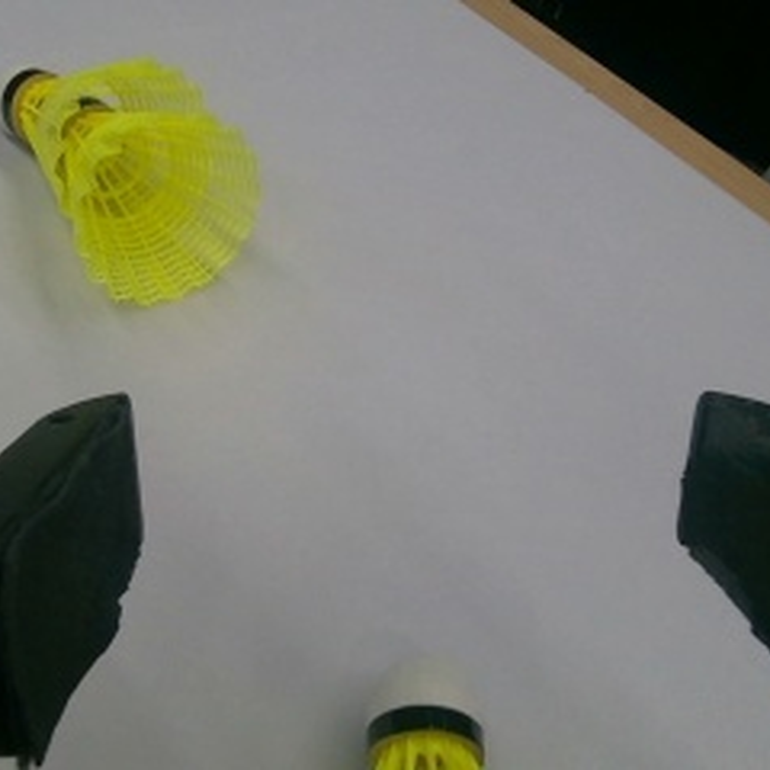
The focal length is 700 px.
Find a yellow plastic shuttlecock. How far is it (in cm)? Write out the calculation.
Pixel: (149, 168)
Edge pixels: (88, 73), (210, 280)
Span in the image = √((210 - 88)² + (280 - 73)²) = 240 px
Real span ≈ 7.7 cm
Depth = focal length × real span / span in the image = 700 × 7.7 / 240 = 22.5 cm
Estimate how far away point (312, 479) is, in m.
0.210
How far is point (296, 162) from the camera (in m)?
0.302
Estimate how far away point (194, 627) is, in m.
0.174
